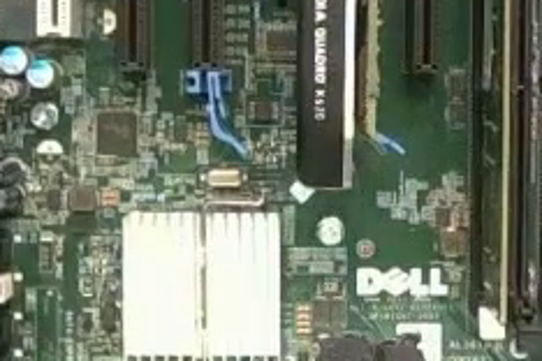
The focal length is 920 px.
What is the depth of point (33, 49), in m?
0.258
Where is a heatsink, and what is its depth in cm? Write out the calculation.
Location: (202, 274)
Edges: (123, 286), (279, 286)
Size in pixels = 279 − 123 = 156 px
Physical size ≈ 4.4 cm
Depth = focal length × physical size ÷ size in pixels = 920 × 4.4 ÷ 156 = 25.9 cm
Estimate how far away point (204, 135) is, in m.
0.261
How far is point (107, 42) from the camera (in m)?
0.261
